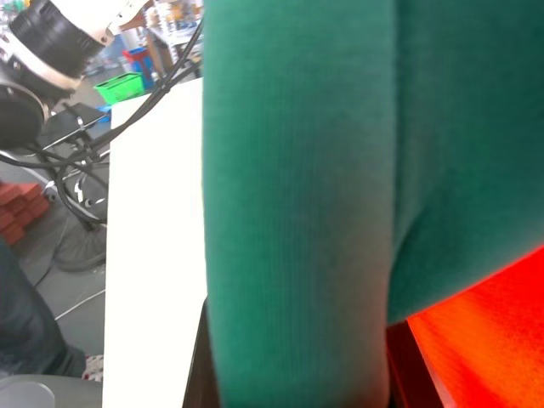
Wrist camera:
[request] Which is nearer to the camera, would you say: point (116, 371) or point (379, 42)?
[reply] Point (379, 42)
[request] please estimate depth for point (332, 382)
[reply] 0.057 m
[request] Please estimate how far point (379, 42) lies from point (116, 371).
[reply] 0.245 m
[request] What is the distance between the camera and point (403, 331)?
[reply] 0.065 m
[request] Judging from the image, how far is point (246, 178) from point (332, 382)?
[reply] 0.038 m
